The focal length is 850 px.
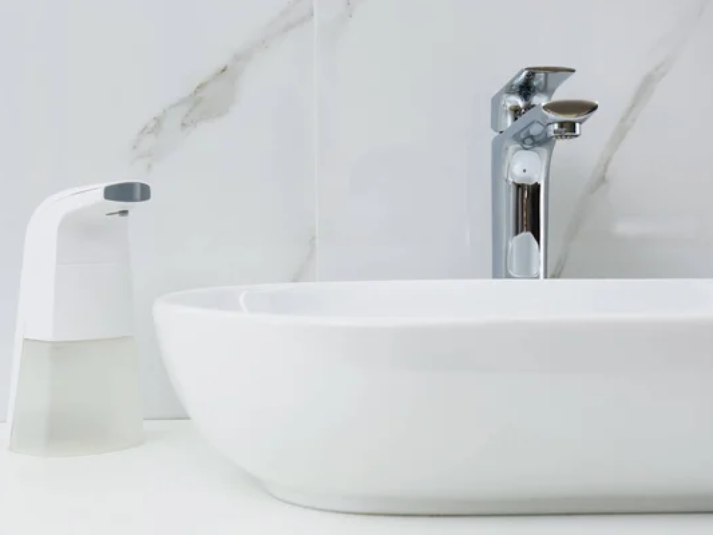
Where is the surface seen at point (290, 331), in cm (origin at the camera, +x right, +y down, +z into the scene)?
(-3, 3, 40)

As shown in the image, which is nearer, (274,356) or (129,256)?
(274,356)

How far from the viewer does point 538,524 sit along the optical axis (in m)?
0.44

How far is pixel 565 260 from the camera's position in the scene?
2.66ft

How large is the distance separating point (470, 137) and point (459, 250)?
108 millimetres

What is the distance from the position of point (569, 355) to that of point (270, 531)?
0.18 metres

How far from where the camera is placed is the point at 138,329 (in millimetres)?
762

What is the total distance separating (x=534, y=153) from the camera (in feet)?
2.39

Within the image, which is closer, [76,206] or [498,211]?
[76,206]

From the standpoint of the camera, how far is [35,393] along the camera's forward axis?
0.61 meters

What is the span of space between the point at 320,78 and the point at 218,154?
0.39ft

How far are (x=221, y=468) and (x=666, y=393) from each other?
30 centimetres

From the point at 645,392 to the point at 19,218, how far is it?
569 millimetres

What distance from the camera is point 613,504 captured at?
0.45 m

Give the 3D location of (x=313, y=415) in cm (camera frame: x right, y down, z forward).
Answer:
(-2, 7, 41)

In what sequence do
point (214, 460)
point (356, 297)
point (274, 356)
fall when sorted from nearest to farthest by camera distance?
point (274, 356) < point (214, 460) < point (356, 297)

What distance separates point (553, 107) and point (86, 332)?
37 cm

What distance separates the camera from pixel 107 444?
61 cm

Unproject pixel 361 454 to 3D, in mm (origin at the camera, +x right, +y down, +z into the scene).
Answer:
(3, 91, 414)

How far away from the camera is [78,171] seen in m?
0.76

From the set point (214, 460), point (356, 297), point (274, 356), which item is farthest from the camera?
point (356, 297)

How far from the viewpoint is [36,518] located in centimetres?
46

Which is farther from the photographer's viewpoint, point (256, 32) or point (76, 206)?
point (256, 32)
